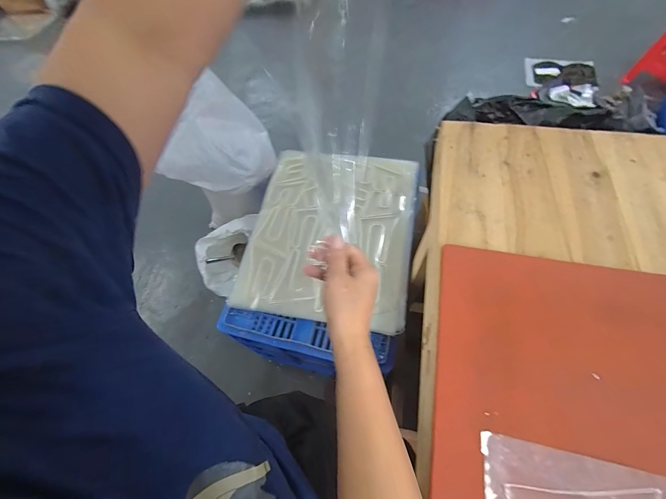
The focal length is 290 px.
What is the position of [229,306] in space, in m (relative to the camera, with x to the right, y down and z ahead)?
(-0.281, 0.154, 0.790)

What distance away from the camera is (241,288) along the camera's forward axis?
81.7 centimetres

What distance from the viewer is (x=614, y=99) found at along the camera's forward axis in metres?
1.556

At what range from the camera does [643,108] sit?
4.849 ft

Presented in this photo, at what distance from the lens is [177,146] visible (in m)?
0.952

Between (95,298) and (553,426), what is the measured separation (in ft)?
1.670

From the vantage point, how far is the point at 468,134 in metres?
0.636

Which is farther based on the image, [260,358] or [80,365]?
[260,358]

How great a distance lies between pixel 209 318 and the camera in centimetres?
123.7

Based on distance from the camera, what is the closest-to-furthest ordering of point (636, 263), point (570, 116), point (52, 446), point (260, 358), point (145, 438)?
point (52, 446) < point (145, 438) < point (636, 263) < point (570, 116) < point (260, 358)

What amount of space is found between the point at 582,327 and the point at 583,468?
0.173 meters

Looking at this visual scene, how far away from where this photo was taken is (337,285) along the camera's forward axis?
0.282 meters

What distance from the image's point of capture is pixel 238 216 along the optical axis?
1.193 m

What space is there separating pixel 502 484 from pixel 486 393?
9.9 centimetres

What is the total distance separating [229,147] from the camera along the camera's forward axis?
1016 mm

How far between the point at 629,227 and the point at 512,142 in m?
0.255

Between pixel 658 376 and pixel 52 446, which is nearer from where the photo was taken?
pixel 52 446

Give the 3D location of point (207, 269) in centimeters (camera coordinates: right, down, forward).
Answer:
(-46.6, 7.3, 108.6)

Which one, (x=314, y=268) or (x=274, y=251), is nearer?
(x=314, y=268)

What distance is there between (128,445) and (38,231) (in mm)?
141

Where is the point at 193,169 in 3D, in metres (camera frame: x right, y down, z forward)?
(-0.485, -0.278, 1.013)

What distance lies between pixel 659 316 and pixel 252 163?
3.509ft

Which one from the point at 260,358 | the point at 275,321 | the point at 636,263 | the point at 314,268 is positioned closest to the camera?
the point at 314,268
